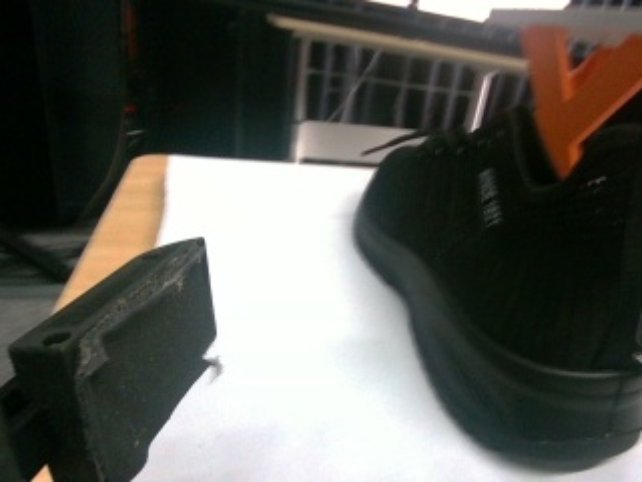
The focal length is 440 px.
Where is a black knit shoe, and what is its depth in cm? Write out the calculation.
Position in the image: (510, 250)
Endpoints: (474, 436), (539, 142)
Size in the image = √((539 − 474)² + (436 − 142)²) = 301 px
Actual size ≈ 13.8 cm
Depth = focal length × actual size / size in the image = 440 × 13.8 / 301 = 20.2 cm
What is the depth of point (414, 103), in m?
2.18
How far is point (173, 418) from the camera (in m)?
0.16
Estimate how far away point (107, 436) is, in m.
0.06
